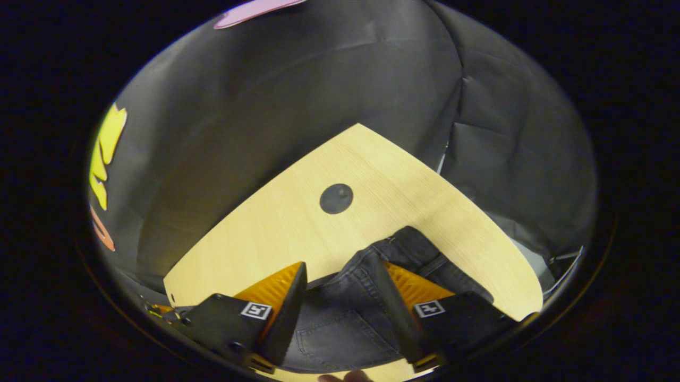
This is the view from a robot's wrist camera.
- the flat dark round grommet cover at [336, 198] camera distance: 26.0 centimetres
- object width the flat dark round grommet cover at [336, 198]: 5.3 centimetres
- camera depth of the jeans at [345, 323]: 13.2 centimetres
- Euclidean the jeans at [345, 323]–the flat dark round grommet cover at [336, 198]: 19.8 centimetres
